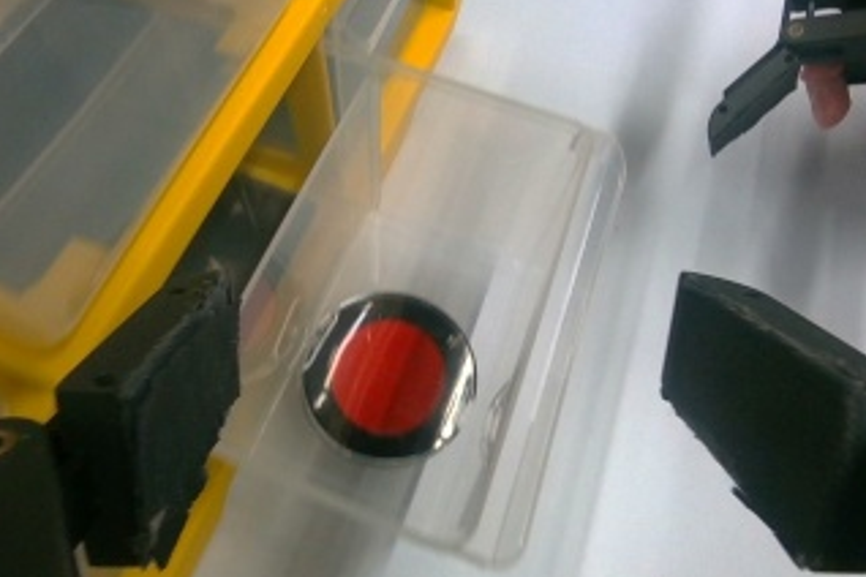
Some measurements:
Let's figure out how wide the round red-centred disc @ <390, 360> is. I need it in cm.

Close to 4.0 cm.

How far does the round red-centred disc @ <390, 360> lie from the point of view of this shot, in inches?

Depth: 8.4 in.

